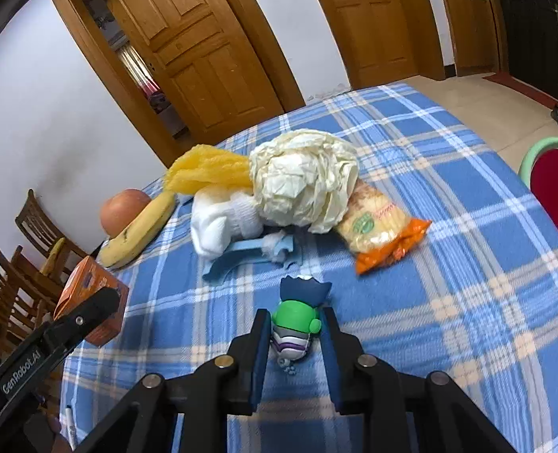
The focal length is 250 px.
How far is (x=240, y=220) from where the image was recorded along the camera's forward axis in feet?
0.525

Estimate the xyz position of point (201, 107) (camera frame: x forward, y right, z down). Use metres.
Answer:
(1.673, -0.602, -0.939)

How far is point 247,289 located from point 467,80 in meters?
2.433

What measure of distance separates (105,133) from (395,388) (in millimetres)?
1698

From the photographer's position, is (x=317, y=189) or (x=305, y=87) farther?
(x=305, y=87)

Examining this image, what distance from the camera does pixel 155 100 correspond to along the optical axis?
287.0cm

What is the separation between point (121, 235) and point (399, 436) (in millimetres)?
297

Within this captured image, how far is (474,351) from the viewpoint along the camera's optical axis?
7.6 cm

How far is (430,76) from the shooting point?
1527 mm

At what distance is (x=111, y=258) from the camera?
24.1cm

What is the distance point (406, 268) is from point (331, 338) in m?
0.065

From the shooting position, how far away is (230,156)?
148 millimetres

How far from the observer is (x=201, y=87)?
154.3 centimetres

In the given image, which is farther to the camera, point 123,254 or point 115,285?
point 123,254

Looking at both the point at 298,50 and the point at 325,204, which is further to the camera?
the point at 298,50

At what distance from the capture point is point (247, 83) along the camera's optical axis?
59.11 inches

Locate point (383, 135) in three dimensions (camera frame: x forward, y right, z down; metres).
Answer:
(0.208, 0.099, -0.090)
